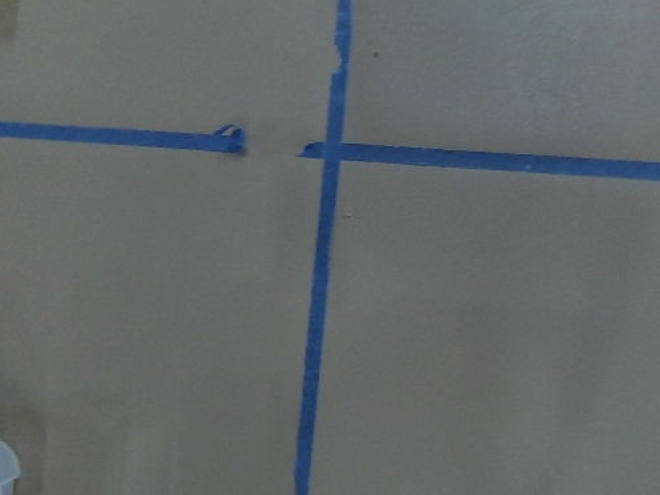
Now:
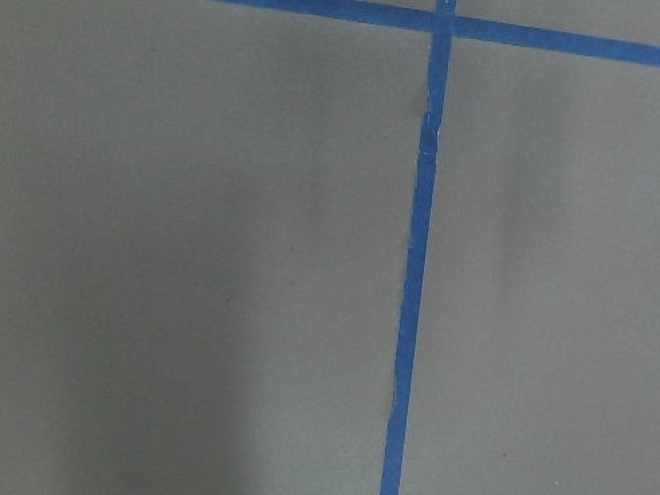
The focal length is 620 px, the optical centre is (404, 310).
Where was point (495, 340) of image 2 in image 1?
out of view
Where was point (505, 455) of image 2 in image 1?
out of view
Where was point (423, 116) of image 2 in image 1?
out of view
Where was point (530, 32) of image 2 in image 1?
out of view
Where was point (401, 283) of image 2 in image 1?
out of view
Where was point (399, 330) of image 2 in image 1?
out of view
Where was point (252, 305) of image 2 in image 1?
out of view
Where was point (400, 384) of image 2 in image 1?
out of view
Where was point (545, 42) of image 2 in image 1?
out of view
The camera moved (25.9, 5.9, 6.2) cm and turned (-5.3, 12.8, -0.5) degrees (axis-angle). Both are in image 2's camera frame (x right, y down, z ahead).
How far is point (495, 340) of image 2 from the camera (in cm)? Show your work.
Match in image 1: out of view, so can't triangulate
Estimated depth ≈ 33.5 cm
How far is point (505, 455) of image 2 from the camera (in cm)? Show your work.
Match in image 1: out of view, so can't triangulate
Estimated depth ≈ 34.2 cm
